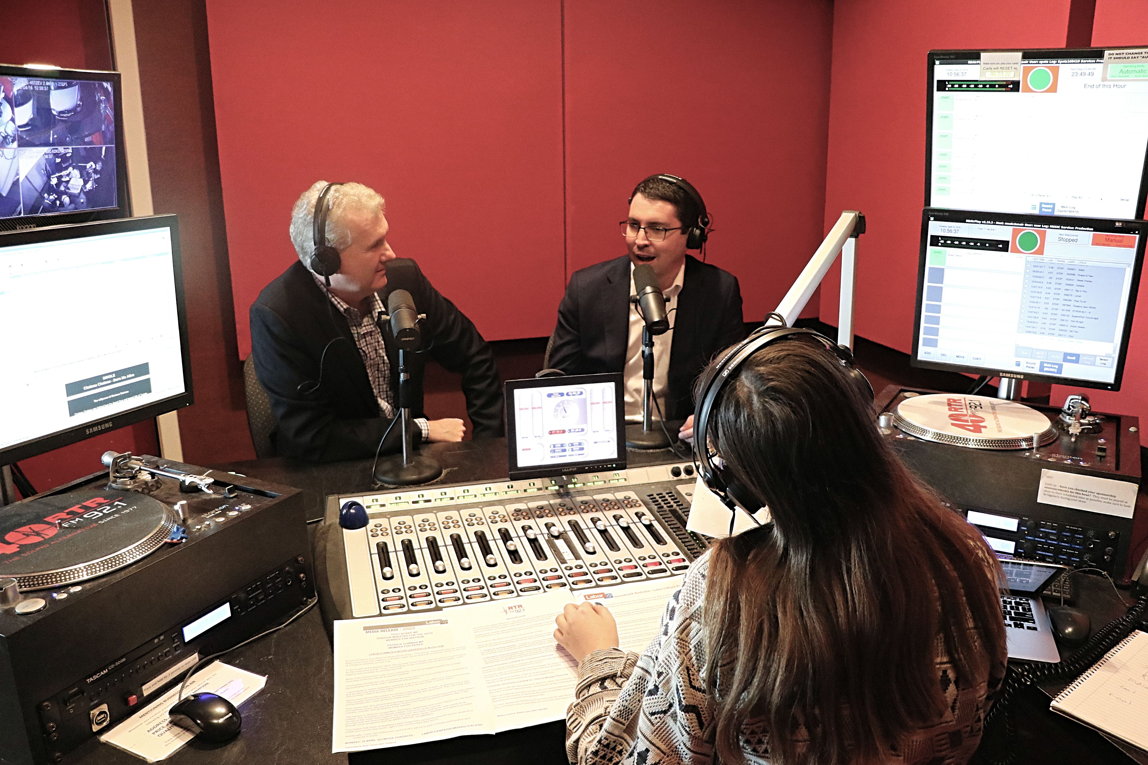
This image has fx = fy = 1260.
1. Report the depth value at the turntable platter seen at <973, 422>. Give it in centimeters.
228
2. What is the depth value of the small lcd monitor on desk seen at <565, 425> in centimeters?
234
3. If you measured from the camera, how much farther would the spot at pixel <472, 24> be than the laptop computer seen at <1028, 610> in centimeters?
155
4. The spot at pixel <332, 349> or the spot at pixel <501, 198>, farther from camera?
spot at pixel <501, 198>
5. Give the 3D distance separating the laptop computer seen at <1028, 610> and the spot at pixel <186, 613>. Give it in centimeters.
132
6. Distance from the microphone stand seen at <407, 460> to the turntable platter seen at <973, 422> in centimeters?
109
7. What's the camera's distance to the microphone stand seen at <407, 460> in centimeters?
251
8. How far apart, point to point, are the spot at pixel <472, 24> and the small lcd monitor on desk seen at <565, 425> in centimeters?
166
